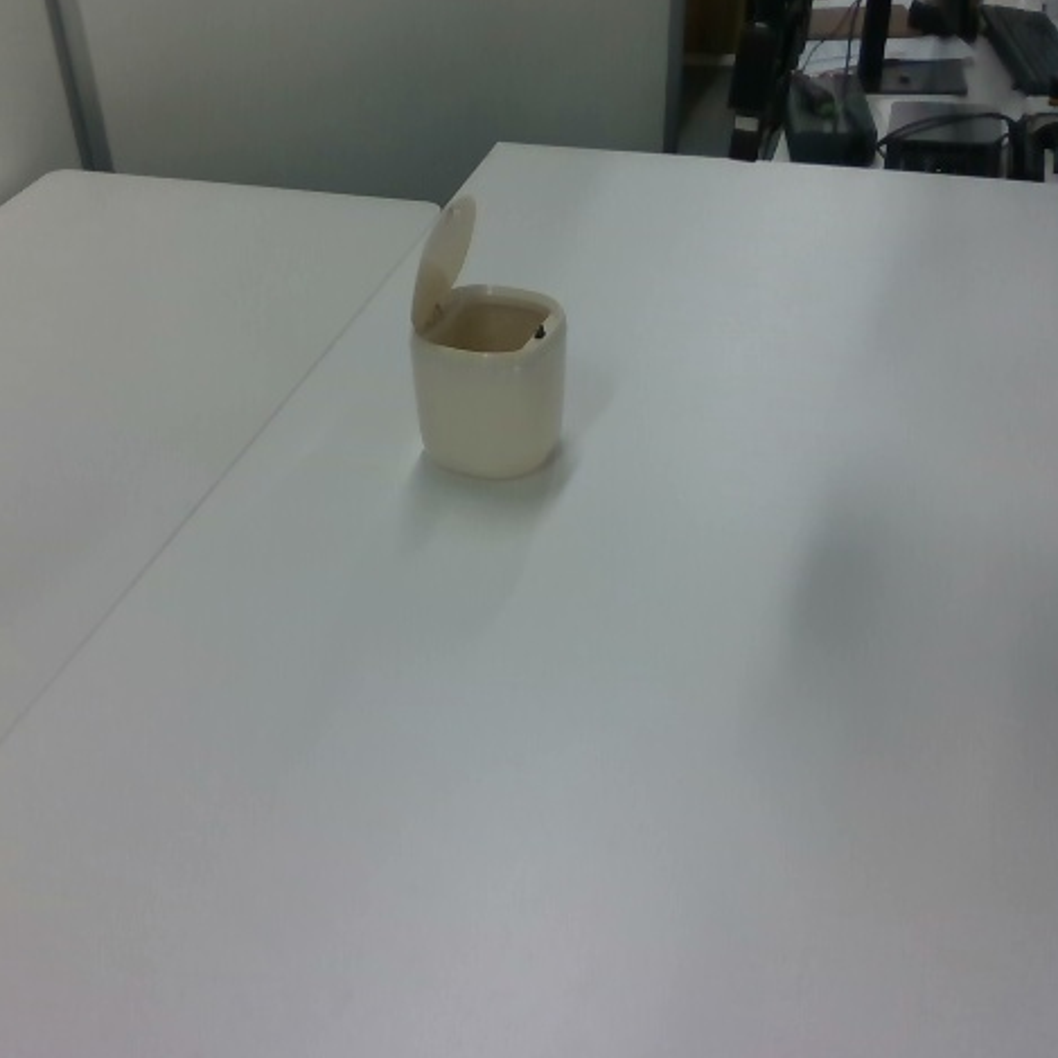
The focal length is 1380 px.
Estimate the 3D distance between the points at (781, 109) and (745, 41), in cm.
14.1
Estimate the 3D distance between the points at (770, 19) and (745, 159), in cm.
9.9
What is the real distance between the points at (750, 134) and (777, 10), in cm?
8.6
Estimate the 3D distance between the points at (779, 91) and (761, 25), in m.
0.132
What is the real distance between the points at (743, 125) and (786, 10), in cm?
8.2
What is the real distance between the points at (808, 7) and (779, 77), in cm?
10.2
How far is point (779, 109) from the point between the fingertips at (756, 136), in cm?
4.5
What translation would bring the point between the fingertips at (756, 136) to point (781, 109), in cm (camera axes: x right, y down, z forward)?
2.6, -2.8, 2.4
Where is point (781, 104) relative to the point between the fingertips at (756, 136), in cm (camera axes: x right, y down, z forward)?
2.5, -3.1, 2.2
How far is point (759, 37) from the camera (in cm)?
95.0
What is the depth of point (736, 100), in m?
0.975
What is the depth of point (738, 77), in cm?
96.7
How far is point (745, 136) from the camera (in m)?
1.004
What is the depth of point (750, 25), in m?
0.951
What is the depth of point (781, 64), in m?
0.985
